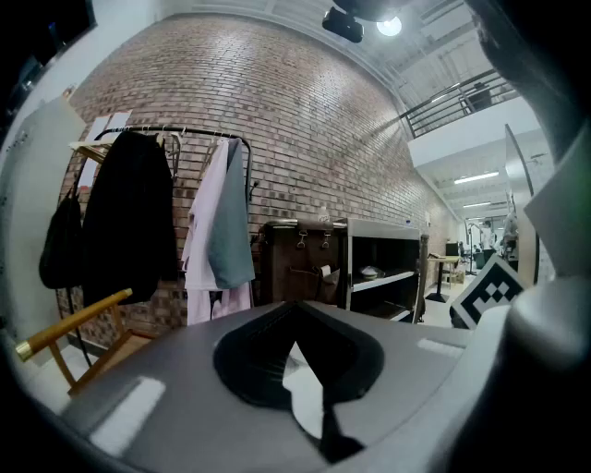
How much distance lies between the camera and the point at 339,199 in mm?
1174

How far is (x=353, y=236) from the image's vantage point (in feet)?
1.890

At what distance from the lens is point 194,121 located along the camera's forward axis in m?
0.685

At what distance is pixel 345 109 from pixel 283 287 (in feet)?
6.951

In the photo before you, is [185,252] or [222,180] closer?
[222,180]

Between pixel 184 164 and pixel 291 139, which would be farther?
pixel 291 139

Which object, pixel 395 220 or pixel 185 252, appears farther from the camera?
pixel 395 220

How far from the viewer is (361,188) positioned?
1322 millimetres

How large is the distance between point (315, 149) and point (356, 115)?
1.169m

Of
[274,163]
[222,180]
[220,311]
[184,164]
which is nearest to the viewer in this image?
[222,180]

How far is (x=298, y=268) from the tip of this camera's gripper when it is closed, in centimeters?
41.2

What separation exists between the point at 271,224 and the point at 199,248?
0.840 ft

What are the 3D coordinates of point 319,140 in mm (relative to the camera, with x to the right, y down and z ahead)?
(220, -859, 1129)

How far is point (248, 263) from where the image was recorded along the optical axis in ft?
1.341

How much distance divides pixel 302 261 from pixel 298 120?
1242 millimetres

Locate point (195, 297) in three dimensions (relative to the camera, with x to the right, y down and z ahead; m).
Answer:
(-0.370, 0.231, 0.423)

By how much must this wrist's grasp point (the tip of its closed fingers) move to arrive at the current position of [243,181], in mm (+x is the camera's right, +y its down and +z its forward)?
(-177, -224, 306)

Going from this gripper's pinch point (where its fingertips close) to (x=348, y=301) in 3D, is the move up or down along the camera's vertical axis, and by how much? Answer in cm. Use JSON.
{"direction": "down", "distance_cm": 23.2}

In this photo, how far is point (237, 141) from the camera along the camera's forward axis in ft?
1.375

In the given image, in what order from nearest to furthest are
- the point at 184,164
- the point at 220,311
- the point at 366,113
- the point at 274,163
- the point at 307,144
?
the point at 220,311, the point at 184,164, the point at 274,163, the point at 307,144, the point at 366,113

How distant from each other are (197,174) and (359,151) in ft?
5.244

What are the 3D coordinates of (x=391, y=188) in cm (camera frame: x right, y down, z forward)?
(128.0, -61.5, 161.8)

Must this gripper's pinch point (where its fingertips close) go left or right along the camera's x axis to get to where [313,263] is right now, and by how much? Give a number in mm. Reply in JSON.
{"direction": "right", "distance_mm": 61}

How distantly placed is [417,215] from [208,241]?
2989 mm

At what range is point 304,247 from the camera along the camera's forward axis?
516 mm

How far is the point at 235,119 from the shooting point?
2.669 ft

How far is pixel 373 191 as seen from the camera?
1418 millimetres
